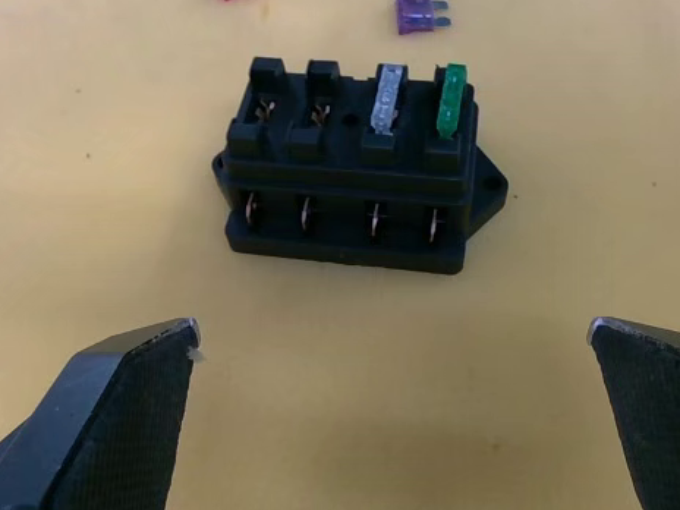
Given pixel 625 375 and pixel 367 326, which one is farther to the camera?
pixel 367 326

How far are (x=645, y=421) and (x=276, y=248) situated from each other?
96 millimetres

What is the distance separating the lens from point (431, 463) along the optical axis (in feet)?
0.39

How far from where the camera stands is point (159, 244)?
6.32 inches

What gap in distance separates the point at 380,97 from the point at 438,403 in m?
0.07

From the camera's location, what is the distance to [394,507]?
114mm

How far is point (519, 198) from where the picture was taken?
0.520 ft

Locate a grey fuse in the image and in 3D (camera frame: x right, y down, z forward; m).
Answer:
[389, 95], at (0.011, -0.037, 0.137)

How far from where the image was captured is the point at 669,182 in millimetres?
157

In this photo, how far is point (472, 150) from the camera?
14.3 centimetres

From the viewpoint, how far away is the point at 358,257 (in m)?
0.15

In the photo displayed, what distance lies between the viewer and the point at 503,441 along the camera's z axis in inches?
4.62

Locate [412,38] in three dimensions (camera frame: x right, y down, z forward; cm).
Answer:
(2.4, -7.2, 19.8)

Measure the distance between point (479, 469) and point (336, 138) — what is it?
0.08 meters

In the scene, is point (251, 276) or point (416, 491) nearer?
point (416, 491)

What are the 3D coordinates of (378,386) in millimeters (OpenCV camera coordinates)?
(9, 30, 130)

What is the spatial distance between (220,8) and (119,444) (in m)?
0.19

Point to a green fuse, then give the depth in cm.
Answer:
[450, 98], 13.3 cm

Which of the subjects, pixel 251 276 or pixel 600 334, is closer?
pixel 600 334
